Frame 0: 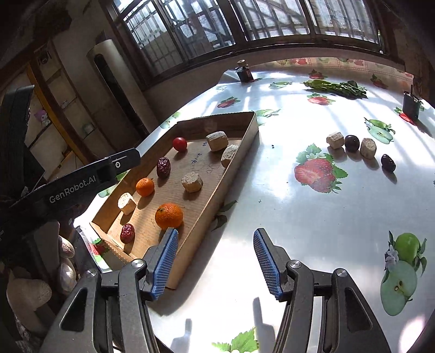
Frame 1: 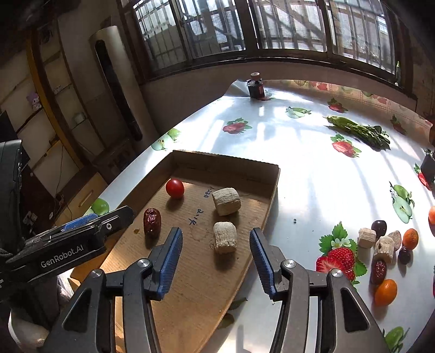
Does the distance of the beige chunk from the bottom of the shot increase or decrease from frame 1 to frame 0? Increase
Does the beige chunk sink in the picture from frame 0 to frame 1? Yes
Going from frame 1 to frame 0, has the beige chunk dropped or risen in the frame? Risen
